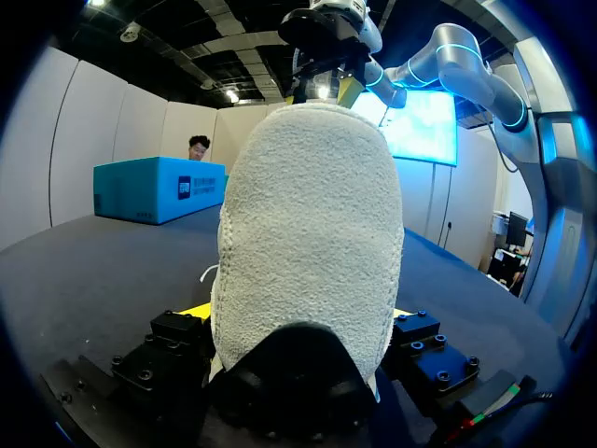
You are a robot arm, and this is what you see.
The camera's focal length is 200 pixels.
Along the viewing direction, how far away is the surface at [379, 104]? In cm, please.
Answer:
Around 142.2 centimeters.
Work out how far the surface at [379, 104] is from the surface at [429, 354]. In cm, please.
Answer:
Around 194.1 centimeters.
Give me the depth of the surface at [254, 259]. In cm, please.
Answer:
Around 5.1 centimeters.
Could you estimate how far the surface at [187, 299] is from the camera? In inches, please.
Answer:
Around 5.8 inches.
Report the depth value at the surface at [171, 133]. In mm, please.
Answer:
Around 1938 millimeters.
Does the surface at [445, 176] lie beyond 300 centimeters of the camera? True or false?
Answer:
False.
